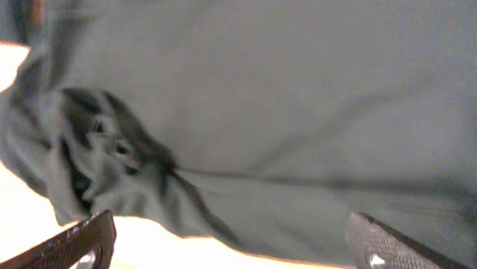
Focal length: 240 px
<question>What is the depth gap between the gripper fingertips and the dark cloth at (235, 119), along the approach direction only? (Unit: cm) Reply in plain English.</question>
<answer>The dark cloth at (235, 119) is 17.9 centimeters ahead.</answer>
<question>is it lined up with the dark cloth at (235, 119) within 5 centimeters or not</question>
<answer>Yes.</answer>
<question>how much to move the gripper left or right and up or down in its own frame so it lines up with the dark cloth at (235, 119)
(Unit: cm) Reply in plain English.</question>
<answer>It's 0.1 centimeters to the left and 2.7 centimeters down in the gripper's frame.</answer>
